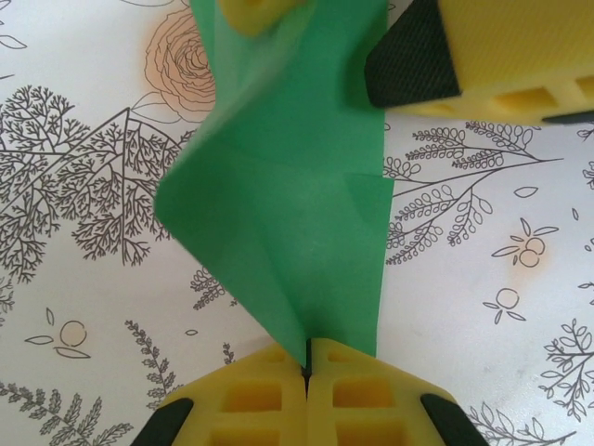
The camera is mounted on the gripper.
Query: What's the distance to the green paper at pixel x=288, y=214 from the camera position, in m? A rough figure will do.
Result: 0.09
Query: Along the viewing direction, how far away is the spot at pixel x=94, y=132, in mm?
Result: 110
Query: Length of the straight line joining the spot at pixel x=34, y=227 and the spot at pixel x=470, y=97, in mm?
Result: 120
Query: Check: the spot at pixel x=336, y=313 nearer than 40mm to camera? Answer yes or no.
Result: no
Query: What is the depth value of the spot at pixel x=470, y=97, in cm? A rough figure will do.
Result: 7
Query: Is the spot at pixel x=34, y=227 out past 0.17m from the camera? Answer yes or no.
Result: no
